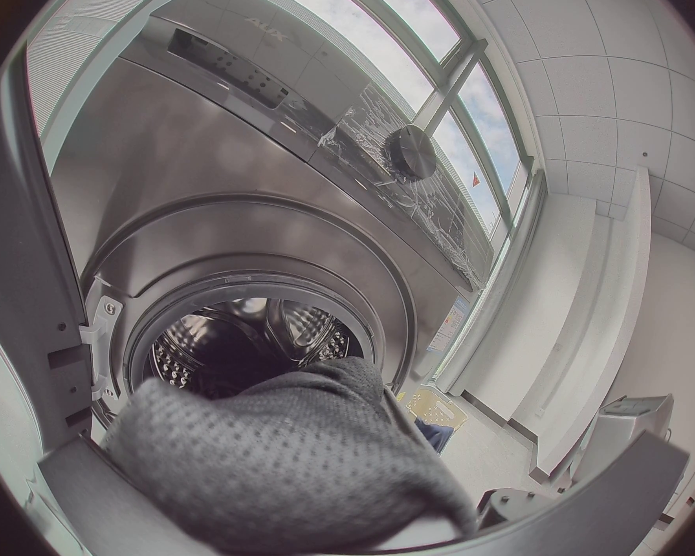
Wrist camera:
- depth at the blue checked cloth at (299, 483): Blue checked cloth not found
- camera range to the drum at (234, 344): 47.0cm
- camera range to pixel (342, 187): 17.2cm
